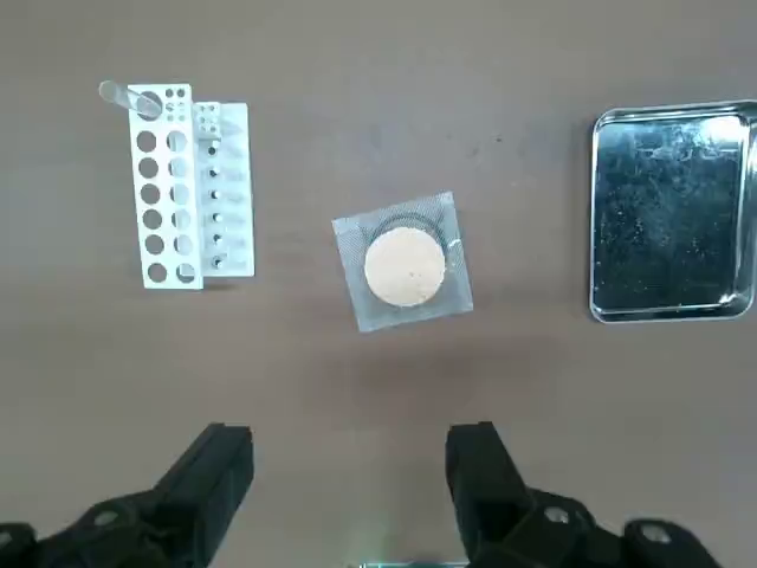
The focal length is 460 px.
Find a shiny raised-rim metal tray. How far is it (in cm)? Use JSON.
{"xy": [674, 168], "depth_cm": 56.4}
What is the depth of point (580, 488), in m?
0.65
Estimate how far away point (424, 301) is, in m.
0.48
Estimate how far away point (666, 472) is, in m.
0.64
